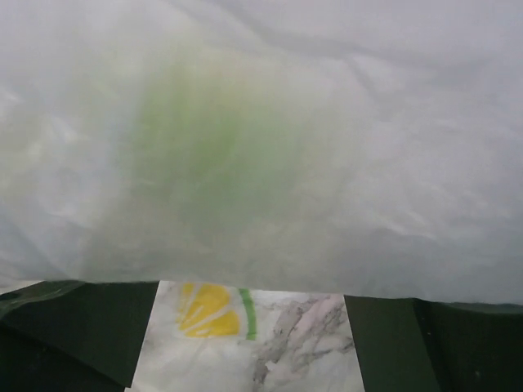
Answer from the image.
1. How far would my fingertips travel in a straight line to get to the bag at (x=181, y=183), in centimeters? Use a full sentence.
Right now, the bag at (x=181, y=183) is 5.1 centimeters from the gripper tips.
